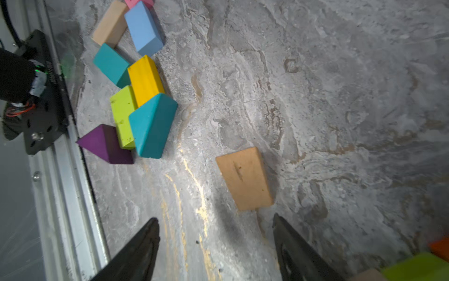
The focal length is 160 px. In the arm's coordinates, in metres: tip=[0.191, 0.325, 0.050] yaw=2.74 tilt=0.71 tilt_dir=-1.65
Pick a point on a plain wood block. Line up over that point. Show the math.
Plain wood block: pixel (113, 25)
Going straight down, the gripper lands at: (231, 211)
Offset right in the image ≈ -0.148 m
Offset up in the image ≈ 0.201 m
Image right, in the arm's axes = (cos(yaw), sin(yaw)) = (cos(2.74), sin(2.74)) = (-0.920, 0.391)
Image up, in the arm's axes = (-sin(yaw), cos(yaw)) = (-0.391, -0.920)
Move = offset right × image right + offset up × image up = -0.148 × (-0.920, 0.391) + 0.201 × (-0.391, -0.920) = (0.058, -0.243) m
Target = tip + move = (0.191, 0.325) + (0.058, -0.243) = (0.249, 0.082) m
Length of the move = √(0.058² + (-0.243)²) = 0.250 m
Lined up to begin with (within 0.02 m)? 0.250 ≥ 0.02, so no
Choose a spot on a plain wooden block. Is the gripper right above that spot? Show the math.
Plain wooden block: pixel (240, 165)
Going straight down, the gripper lands at: (231, 211)
Offset right in the image ≈ 0.012 m
Offset up in the image ≈ 0.036 m
Image right, in the arm's axes = (cos(yaw), sin(yaw)) = (cos(2.74), sin(2.74)) = (-0.920, 0.391)
Image up, in the arm's axes = (-sin(yaw), cos(yaw)) = (-0.391, -0.920)
Move = offset right × image right + offset up × image up = 0.012 × (-0.920, 0.391) + 0.036 × (-0.391, -0.920) = (-0.025, -0.028) m
Target = tip + move = (0.191, 0.325) + (-0.025, -0.028) = (0.166, 0.297) m
Length of the move = √((-0.025)² + (-0.028)²) = 0.038 m
Lined up (within 0.02 m)? 0.038 ≥ 0.02, so no
